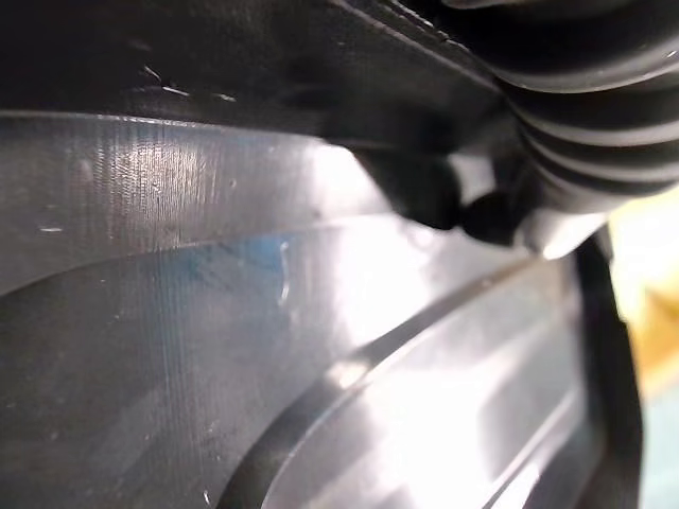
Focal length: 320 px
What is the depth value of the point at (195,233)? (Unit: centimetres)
It's roughly 6.8 cm from the lens.
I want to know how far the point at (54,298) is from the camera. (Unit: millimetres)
That's 55 mm.
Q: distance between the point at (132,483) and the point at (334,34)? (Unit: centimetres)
Around 11.2 cm, point to point.
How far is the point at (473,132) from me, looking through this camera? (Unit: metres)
It's roughly 0.119 m from the lens.
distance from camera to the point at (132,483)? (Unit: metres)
Roughly 0.078 m from the viewpoint.
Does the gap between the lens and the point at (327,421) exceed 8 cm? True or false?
True.
